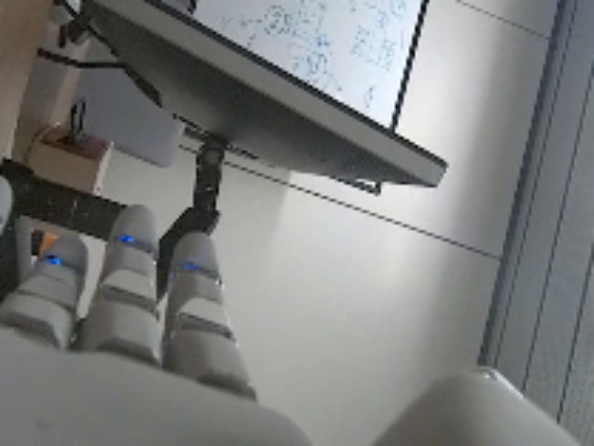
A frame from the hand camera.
### How much distance separates the camera from the spot at (456, 330)?
Approx. 2.48m

### Am I right that the spot at (69, 115) is closer to the camera than the spot at (530, 211), or not? (Y/N)
Y

### how far between the spot at (515, 49) and the spot at (507, 75)
Approx. 0.10m

